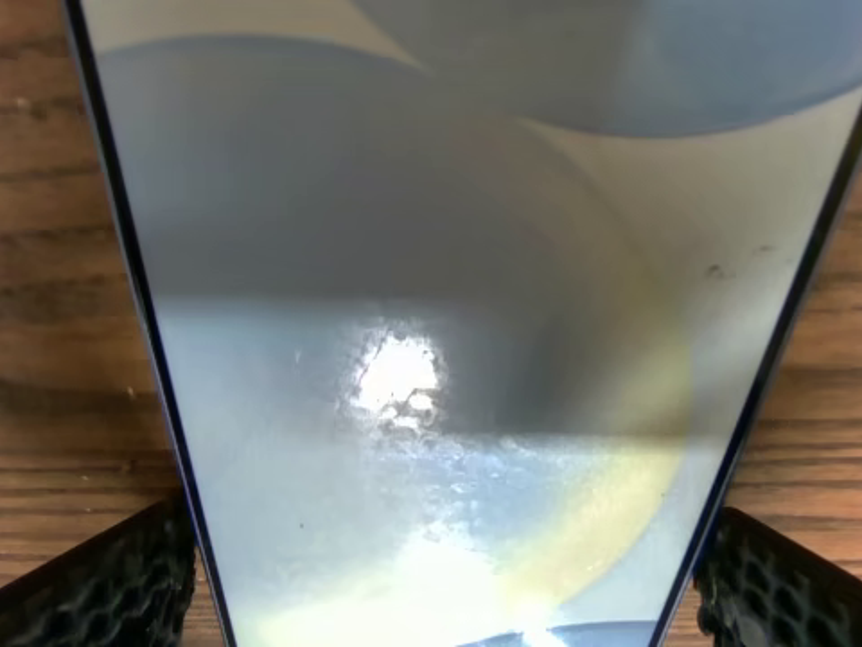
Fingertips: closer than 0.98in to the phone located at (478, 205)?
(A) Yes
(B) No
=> (B)
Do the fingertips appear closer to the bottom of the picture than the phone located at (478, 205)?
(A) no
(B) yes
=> (B)
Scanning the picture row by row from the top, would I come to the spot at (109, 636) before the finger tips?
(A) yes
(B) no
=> (B)
